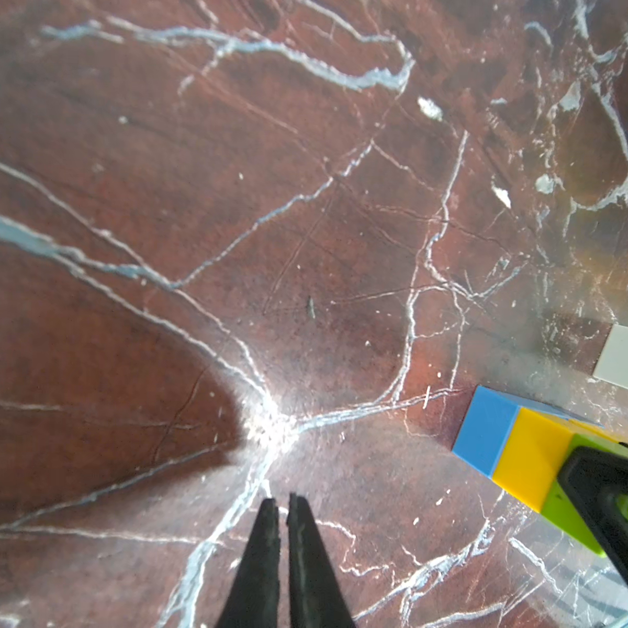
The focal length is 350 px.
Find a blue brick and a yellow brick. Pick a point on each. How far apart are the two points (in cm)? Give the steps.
Blue brick: at (491, 415), depth ≈ 15.3 cm
Yellow brick: at (533, 456), depth ≈ 14.3 cm
Offset across the image ≈ 1.7 cm
Depth offset = 15.3 − 14.3 = 1.0 cm
Straight-line distance = √(offset across the image² + depth offset²) = √(1.7² + 1.0²) = 2.0 cm
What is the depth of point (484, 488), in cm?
18.5
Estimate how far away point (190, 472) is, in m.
0.102
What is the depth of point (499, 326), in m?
0.156
